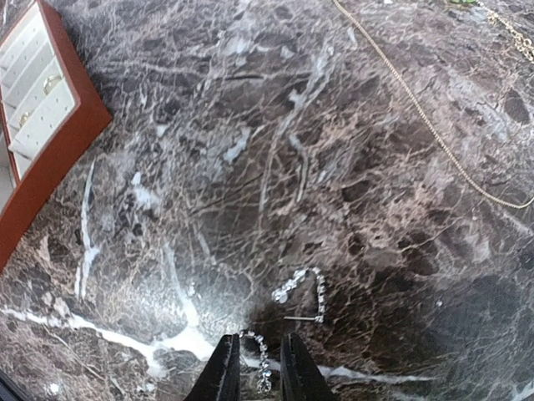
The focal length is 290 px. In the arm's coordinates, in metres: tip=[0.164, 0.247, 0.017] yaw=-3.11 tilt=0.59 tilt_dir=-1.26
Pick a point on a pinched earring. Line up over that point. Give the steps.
Pinched earring: pixel (280, 296)
Going straight down, the gripper lands at: (264, 337)
Error right in the image: about 0.006 m
Error up in the image: about 0.018 m
Image right, in the arm's axes = (cos(yaw), sin(yaw)) = (cos(-3.11), sin(-3.11)) = (-1.000, -0.032)
Image up, in the arm's axes = (-sin(yaw), cos(yaw)) = (0.032, -1.000)
Move = error right * image right + error up * image up = 0.006 * (-1.000, -0.032) + 0.018 * (0.032, -1.000) = (-0.005, -0.018) m
Goal = tip + move = (0.164, 0.247) + (-0.005, -0.018) = (0.159, 0.229) m
Distance to move = sqrt((-0.005)^2 + (-0.018)^2) = 0.019 m
Lined up before moving (within 0.02 m)? 0.019 < 0.02, so yes
